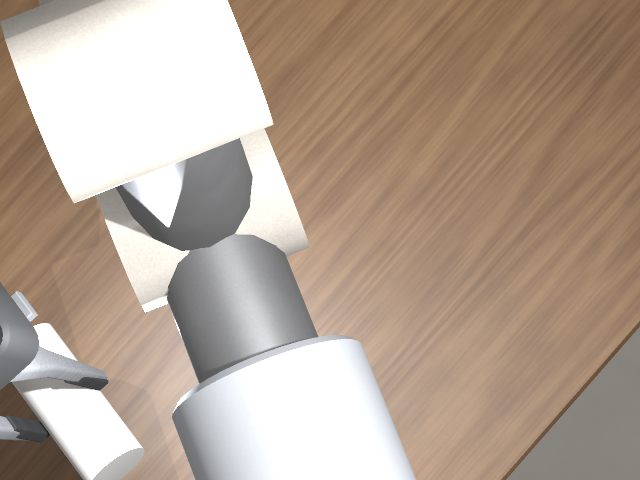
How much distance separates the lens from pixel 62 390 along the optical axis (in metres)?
1.075

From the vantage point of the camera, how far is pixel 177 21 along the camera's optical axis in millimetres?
695

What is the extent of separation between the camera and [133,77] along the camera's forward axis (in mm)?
694

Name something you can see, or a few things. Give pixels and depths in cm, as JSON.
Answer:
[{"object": "cylinder", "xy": [81, 420], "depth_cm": 106.9}]

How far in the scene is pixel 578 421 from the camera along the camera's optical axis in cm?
203.5

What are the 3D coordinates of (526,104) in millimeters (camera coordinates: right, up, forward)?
(107, 70, 1214)

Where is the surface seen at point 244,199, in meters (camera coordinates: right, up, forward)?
(-0.027, 0.014, 0.836)

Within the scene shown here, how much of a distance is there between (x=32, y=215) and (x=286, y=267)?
373mm

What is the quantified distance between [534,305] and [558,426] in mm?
847

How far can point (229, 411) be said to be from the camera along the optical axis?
82.3cm

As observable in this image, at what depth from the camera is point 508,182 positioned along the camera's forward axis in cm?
121.0

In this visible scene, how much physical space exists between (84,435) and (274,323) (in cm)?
24.8

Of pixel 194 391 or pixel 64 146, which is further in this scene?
pixel 194 391

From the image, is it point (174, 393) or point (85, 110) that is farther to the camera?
point (174, 393)

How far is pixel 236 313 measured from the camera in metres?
0.843

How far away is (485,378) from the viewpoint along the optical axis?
1.199 metres

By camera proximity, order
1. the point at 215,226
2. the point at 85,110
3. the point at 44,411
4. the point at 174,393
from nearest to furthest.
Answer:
1. the point at 85,110
2. the point at 215,226
3. the point at 44,411
4. the point at 174,393

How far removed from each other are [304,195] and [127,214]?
1.204 feet
